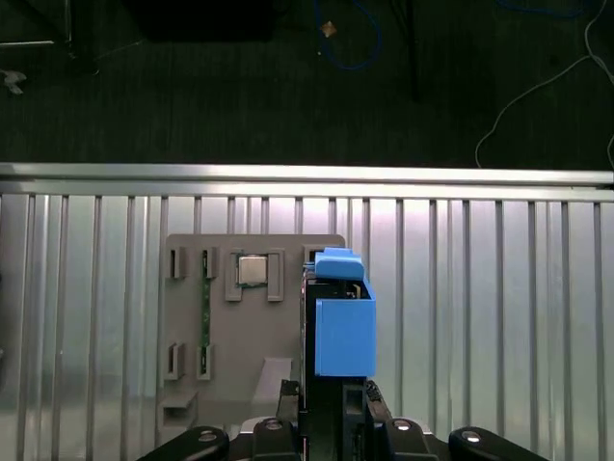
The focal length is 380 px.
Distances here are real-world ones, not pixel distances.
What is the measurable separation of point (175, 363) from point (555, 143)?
4.592ft

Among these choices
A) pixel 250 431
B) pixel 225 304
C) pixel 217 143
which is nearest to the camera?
pixel 250 431

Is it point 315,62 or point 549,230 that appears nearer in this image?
point 549,230

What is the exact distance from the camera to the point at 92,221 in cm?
44.5

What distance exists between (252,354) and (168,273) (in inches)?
5.13

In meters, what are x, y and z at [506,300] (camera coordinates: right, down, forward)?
(0.236, 0.083, 0.447)

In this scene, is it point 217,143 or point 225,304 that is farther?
point 217,143

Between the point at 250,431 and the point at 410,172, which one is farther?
the point at 410,172

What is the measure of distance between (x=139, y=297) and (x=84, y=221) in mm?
111

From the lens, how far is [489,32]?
1.31 m

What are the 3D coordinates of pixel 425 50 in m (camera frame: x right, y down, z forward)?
(0.406, -0.615, 1.303)

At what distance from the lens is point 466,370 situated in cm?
44.2

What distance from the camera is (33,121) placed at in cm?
127.6

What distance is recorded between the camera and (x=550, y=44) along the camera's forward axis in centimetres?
131.6

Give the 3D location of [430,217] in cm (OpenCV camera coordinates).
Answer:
(14.7, -1.5, 45.4)

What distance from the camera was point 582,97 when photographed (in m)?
1.30

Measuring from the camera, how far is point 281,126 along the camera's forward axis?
127.5 centimetres

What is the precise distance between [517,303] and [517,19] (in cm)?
129.0

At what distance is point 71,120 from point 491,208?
53.19 inches

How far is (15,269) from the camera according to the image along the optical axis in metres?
0.44

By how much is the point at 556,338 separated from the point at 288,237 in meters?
0.34

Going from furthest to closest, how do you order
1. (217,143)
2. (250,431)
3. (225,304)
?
(217,143), (225,304), (250,431)

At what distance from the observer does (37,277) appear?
1.446ft
